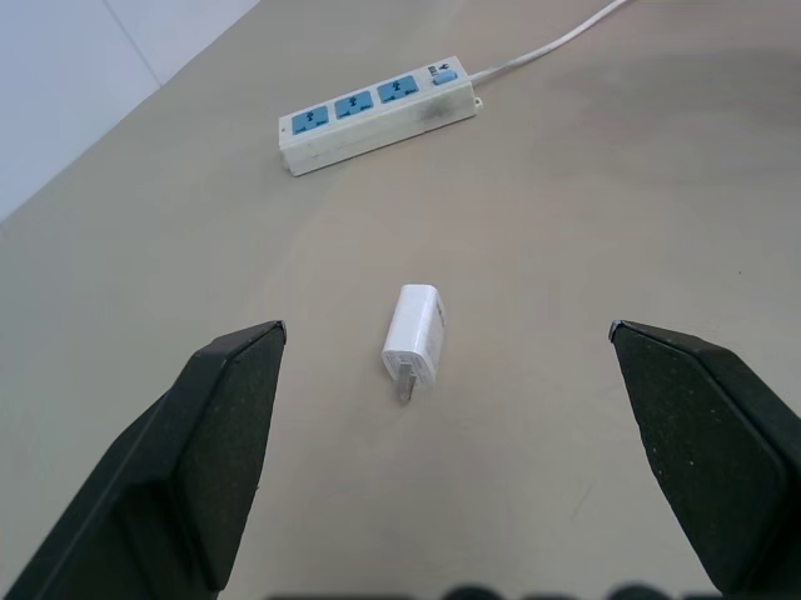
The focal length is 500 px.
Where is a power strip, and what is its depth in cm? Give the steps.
Position in the image: (432, 96)
Edge pixels: (280, 148), (471, 83)
Span in the image = sqrt((471 - 280)^2 + (148 - 83)^2) = 202 px
Physical span ≈ 16.7 cm
Depth = focal length * physical span / span in the image = 500 * 16.7 / 202 = 41.3 cm
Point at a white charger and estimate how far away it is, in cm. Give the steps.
Position in the image: (413, 346)
Edge pixels: (403, 401), (422, 285)
Span in the image = sqrt((422 - 403)^2 + (401 - 285)^2) = 118 px
Physical span ≈ 6.4 cm
Depth = focal length * physical span / span in the image = 500 * 6.4 / 118 = 27.1 cm
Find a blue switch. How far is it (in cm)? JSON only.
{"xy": [446, 75], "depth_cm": 41.0}
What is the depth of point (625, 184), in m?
0.327
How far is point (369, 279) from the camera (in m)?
0.332
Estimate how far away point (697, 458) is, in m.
0.074
